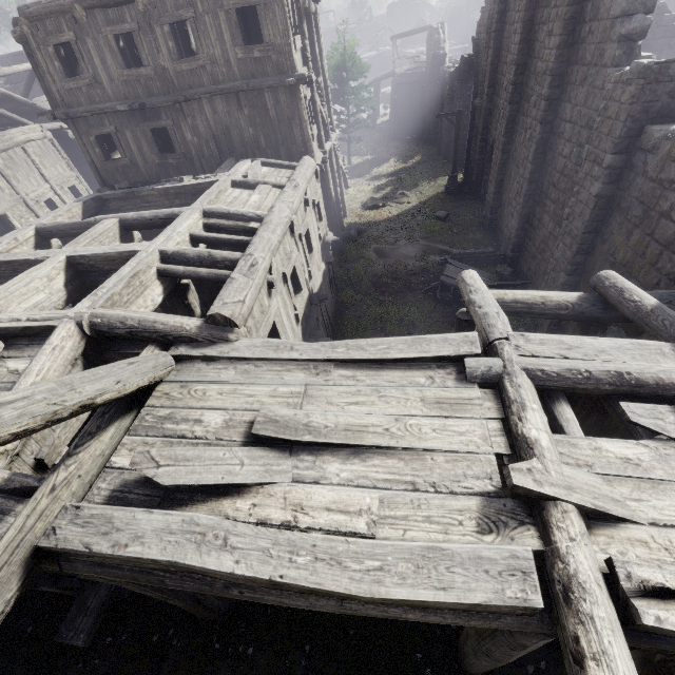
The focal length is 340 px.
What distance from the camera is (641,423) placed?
11.2 ft

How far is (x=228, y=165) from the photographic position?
12.7 metres

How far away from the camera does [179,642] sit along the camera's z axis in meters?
6.80

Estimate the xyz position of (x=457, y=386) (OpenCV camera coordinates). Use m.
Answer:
(1.41, 0.58, 3.97)

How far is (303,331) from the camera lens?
888 cm

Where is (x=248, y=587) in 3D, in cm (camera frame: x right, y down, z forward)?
(-80, 225, 303)

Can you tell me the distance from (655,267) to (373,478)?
8046 millimetres

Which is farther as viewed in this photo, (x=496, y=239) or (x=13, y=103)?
(x=13, y=103)

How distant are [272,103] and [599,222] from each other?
11.2 metres

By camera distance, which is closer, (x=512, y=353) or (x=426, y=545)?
(x=426, y=545)

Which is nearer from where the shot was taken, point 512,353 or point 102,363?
point 512,353

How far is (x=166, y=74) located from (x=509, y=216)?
14.7 meters

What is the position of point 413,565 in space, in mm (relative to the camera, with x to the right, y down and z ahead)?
(596, 1781, 2633)

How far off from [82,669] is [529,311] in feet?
36.2

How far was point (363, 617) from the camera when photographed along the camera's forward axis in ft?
21.1

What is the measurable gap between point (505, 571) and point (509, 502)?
576 mm

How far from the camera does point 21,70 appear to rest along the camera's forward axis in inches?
987

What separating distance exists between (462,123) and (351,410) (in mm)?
28401

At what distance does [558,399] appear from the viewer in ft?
12.4

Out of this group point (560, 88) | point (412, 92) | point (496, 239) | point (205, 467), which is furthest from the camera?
point (412, 92)

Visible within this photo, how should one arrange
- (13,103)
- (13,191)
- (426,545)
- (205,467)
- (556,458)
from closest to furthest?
(426,545)
(556,458)
(205,467)
(13,191)
(13,103)

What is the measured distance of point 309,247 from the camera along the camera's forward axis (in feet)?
34.2

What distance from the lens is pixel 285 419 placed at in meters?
3.81
